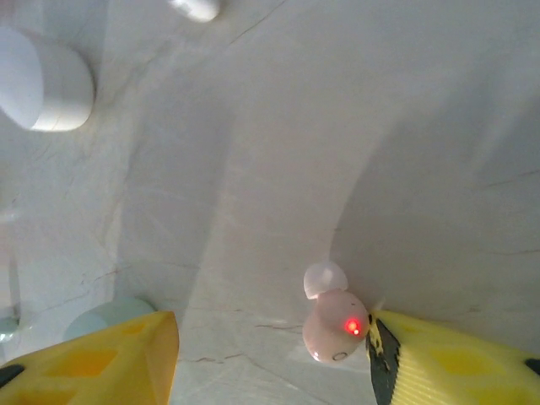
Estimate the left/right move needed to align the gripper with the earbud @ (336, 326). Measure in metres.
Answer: right: 0.018
